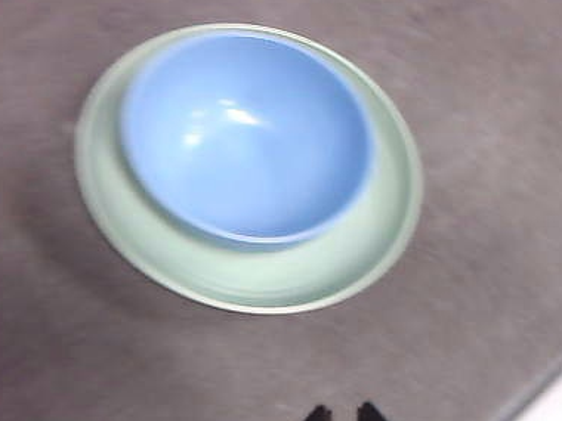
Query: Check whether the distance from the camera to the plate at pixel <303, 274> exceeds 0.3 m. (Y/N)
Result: Y
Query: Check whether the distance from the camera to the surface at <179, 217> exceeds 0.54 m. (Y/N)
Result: N
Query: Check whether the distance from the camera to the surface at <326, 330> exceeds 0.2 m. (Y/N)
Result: Y
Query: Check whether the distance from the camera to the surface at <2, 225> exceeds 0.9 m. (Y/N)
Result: N
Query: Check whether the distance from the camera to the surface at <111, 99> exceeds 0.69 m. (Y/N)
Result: N
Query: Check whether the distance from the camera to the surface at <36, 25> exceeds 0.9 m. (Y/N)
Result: N
